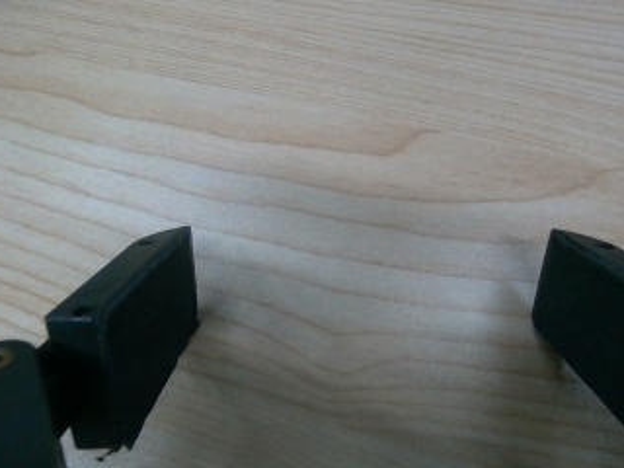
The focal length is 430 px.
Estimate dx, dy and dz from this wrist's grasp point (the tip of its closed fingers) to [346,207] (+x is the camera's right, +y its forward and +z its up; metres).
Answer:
(-0.002, 0.003, 0.014)

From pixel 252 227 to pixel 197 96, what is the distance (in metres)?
0.052

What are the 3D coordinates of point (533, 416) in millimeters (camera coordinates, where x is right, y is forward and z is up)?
(48, 90, -39)

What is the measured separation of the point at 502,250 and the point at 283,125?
0.072m

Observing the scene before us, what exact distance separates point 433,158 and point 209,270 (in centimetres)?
7.0

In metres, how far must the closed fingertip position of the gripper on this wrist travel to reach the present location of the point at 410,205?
0.021

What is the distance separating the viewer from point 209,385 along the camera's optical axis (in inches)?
3.74

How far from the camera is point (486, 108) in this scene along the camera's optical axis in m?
0.130

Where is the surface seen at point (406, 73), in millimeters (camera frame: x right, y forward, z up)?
(31, 138, 53)

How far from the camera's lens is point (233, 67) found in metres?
0.141

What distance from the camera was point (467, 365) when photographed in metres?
0.095

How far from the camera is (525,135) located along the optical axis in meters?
0.125

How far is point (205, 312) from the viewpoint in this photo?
0.338 feet

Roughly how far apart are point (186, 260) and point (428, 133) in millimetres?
81

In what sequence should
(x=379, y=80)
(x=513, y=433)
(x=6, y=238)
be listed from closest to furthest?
(x=513, y=433) → (x=6, y=238) → (x=379, y=80)

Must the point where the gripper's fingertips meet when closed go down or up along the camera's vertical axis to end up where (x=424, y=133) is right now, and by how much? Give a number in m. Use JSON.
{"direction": "up", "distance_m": 0.037}

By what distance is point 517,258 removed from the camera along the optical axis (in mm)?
107

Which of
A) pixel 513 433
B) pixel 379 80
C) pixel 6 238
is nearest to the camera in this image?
pixel 513 433

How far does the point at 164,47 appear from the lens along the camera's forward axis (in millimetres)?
146

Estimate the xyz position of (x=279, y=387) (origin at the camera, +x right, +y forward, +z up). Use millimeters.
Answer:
(-7, 94, -34)

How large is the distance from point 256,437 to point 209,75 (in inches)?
4.33

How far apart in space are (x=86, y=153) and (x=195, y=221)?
0.140 ft

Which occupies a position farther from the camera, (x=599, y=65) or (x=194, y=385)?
(x=599, y=65)

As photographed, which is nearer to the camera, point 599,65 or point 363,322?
point 363,322

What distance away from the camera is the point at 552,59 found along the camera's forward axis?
13.9cm

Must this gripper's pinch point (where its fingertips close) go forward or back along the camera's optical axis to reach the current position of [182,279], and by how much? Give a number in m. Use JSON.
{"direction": "back", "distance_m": 0.029}

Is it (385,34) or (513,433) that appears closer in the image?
(513,433)
